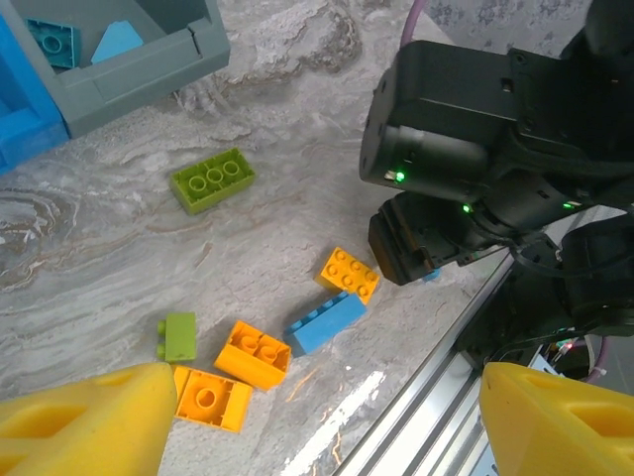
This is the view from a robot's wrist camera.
**State whether the bright blue bin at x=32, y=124 appears left or right of the gripper.**
left

**To get the bright blue bin straight ahead of the gripper, up or down in its camera view?**
up

**How far must you still advance to be level with the lime green brick at x=203, y=183 (cm)? A rough figure will do.**
approx. 24 cm

**Measure how far the blue brick at x=338, y=312 is from the gripper's fingertips. (in cm) A rough figure will do.**
approx. 22 cm

**What forward advance puts the fingertips level with the bright blue bin (cm)? A rough figure will do.**
approx. 19 cm

